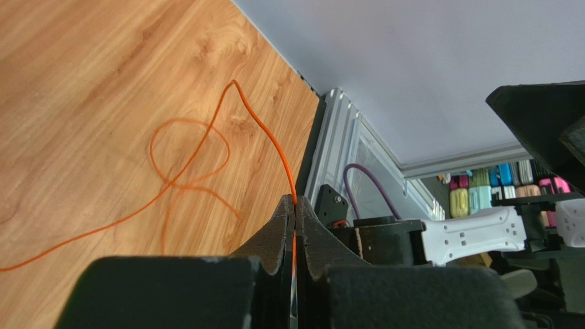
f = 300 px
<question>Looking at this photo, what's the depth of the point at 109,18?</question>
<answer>0.281 m</answer>
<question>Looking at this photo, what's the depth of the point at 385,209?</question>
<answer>0.626 m</answer>
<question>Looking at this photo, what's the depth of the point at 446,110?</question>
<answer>0.569 m</answer>
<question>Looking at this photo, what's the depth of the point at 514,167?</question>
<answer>3.435 m</answer>
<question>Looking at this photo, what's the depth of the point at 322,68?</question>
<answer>0.556 m</answer>
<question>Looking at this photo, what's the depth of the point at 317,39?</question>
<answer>0.506 m</answer>
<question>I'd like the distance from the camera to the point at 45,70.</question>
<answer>0.236 m</answer>
